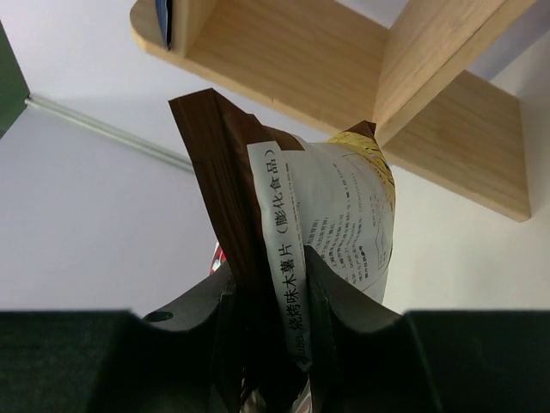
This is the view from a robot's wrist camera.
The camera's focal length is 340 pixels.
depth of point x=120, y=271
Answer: 84.5cm.
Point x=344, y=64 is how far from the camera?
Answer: 38.2cm.
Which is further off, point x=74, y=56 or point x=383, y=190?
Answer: Point x=74, y=56.
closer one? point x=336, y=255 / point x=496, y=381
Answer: Point x=496, y=381.
